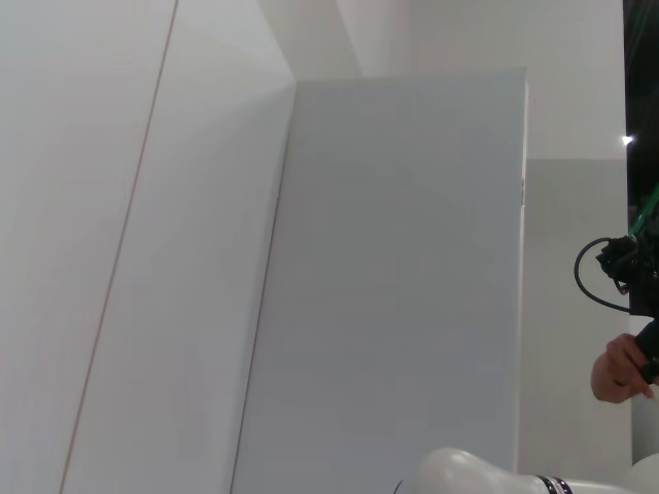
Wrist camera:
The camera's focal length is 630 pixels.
Can you tell if the white wall panel at (391, 289) is closer to the camera than point (508, 51)?

Yes.

How far away does point (194, 34) sit from the point where this was shot? Give it in feet.

2.5 feet.

Depth to point (612, 473), please. Give it in feet.

5.4 feet.

In three-dimensional space, how far apart are point (194, 34) and the white wall panel at (391, 289)? Give it in feet.

1.5 feet.

What's the depth of point (642, 212) in this frame? Give it in feet.

14.6 feet.

Please compute the straight-line distance between point (642, 212) and point (161, 271). Give it in feet.

14.7 feet.

